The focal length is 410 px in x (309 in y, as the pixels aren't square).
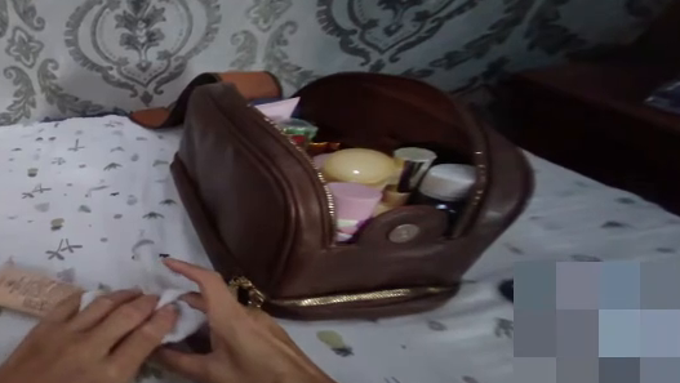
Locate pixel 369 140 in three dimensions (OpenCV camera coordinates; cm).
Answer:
(2.6, -6.5, 49.7)

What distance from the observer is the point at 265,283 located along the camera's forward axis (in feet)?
1.12

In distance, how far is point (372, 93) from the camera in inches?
18.42

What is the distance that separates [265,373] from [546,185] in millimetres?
438

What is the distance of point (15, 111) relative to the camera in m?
0.55

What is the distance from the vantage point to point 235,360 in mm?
276

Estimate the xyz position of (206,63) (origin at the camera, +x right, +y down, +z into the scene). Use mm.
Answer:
(-165, -263, 656)

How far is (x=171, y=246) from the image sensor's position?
40.6 centimetres

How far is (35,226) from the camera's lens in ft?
1.26

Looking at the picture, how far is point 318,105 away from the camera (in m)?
0.52

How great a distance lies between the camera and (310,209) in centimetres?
30.0

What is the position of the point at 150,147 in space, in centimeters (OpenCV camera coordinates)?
(-21.8, -8.7, 56.1)

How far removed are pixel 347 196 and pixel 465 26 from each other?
62.4cm

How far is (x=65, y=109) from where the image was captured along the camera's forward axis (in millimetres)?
590
